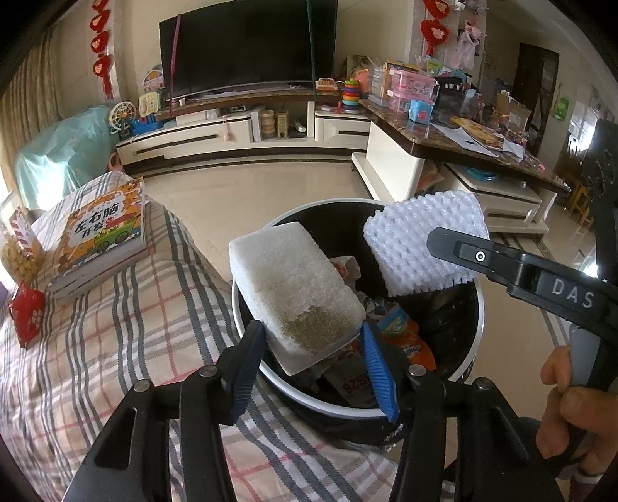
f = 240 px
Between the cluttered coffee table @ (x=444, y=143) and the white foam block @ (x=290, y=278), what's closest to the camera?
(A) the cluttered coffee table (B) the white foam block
B
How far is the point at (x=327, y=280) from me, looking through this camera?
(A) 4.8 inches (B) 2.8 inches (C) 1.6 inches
A
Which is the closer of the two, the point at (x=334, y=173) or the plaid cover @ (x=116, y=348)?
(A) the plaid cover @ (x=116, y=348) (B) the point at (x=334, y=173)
A
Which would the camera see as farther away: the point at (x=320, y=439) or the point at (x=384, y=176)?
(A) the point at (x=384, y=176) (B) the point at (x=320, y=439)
A
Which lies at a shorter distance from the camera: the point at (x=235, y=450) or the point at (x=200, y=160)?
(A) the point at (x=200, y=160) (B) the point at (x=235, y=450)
B
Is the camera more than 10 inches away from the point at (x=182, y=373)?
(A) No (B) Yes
A
